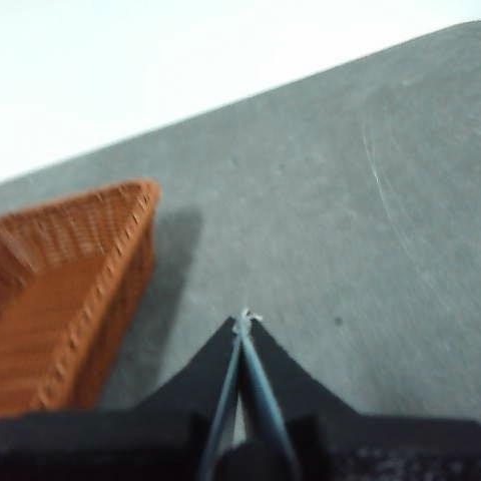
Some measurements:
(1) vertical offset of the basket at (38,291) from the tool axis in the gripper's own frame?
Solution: 123 millimetres down.
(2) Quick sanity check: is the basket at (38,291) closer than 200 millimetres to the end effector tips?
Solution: No.
